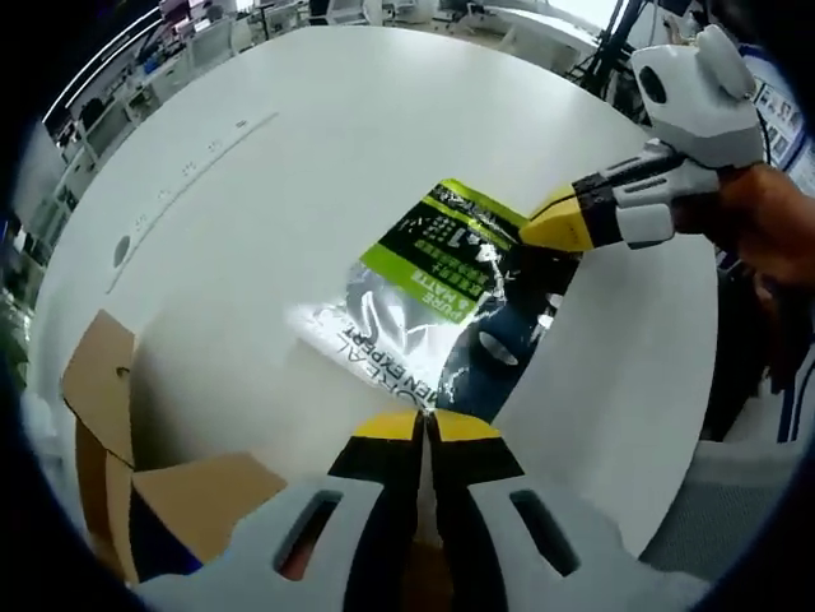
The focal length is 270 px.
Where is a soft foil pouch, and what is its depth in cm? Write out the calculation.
Location: (442, 315)
Endpoints: (368, 250), (531, 355)
Span in the image = sqrt((531 - 368)**2 + (355 - 250)**2) = 194 px
Physical span ~ 11.4 cm
Distance from the camera = focal length * physical span / span in the image = 270 * 11.4 / 194 = 15.9 cm
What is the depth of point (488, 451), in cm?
7.3
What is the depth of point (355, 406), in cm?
12.9
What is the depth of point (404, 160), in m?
0.194
